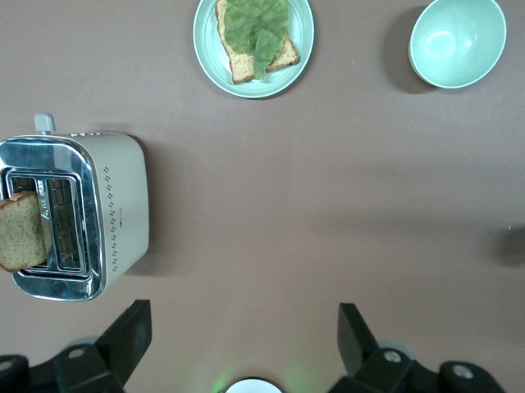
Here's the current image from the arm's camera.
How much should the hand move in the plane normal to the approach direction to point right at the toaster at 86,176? Left: 23.7 cm, up: 7.1 cm.
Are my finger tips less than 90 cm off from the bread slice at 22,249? Yep.
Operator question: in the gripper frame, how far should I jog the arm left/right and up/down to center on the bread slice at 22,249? Left: 33.6 cm, down: 3.3 cm.
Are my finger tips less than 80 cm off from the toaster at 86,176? Yep.
